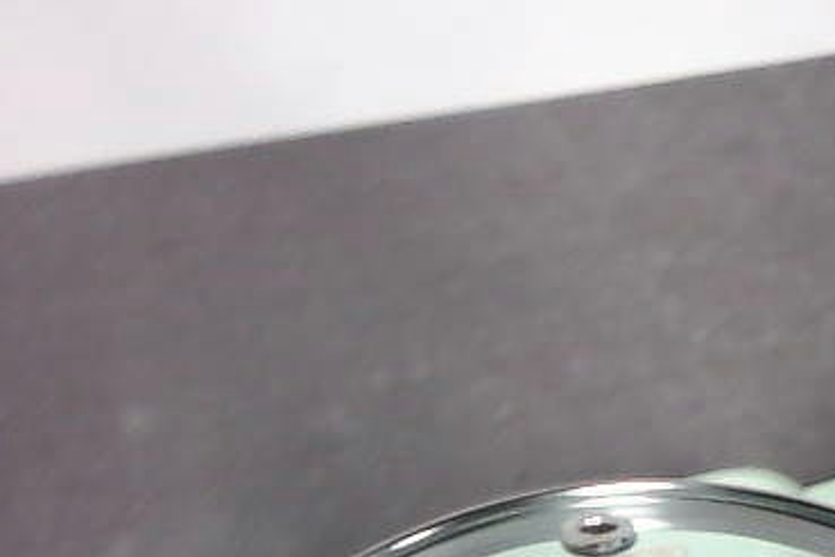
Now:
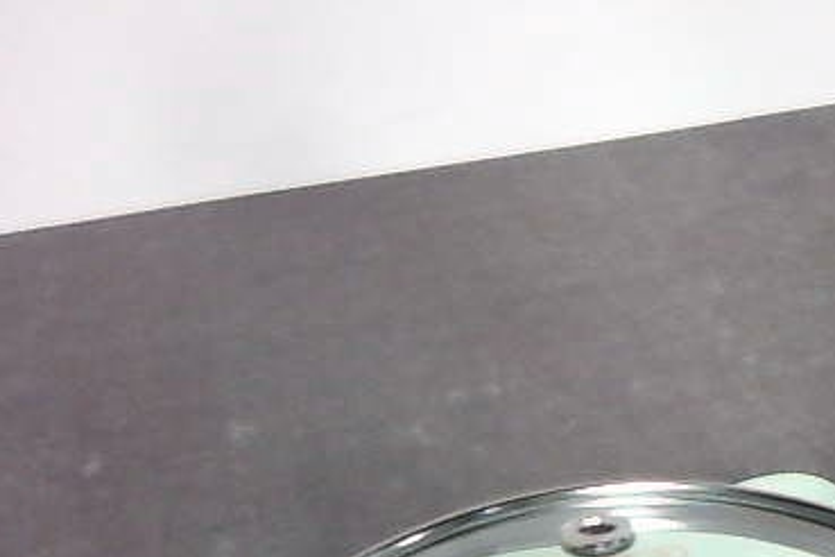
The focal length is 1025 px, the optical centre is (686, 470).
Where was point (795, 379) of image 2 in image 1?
[746, 357]
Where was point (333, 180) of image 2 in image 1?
[245, 140]
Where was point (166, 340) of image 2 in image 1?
[55, 319]
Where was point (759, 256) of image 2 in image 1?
[708, 225]
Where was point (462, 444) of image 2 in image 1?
[385, 432]
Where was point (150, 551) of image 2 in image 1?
[33, 556]
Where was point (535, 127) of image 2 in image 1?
[466, 84]
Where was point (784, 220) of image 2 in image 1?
[734, 186]
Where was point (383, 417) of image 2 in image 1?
[297, 403]
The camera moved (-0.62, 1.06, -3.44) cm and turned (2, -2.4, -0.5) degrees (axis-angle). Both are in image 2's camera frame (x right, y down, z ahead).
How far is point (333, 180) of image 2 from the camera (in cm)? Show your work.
Same point in image 1: (245, 140)
Lens distortion: small
Corrected for the turn = (245, 140) rotated by (-2, 2.4, 0.5) degrees = (302, 181)
Disparity in x = 302 - 333 = -31 px
Pixels from centre = 302 - 686 = -384 px
Depth = (focal length * move right - pixels from centre * move ahead) / disparity = (1025 * (-0.62) - (-384) * (-3.44)) / (-31) = (-635.5 - 1320.96) / (-31) = -1956.46 / (-31) = 63.1 cm
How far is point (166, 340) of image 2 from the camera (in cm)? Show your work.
Same point in image 1: (55, 319)
Lens distortion: small
Corrected for the turn = (55, 319) rotated by (-2, 2.4, 0.5) degrees = (117, 353)
Disparity in x = 117 - 166 = -49 px
Pixels from centre = 117 - 686 = -569 px
Depth = (focal length * move right - pixels from centre * move ahead) / disparity = (1025 * (-0.62) - (-569) * (-3.44)) / (-49) = (-635.5 - 1957.36) / (-49) = -2592.86 / (-49) = 52.9 cm
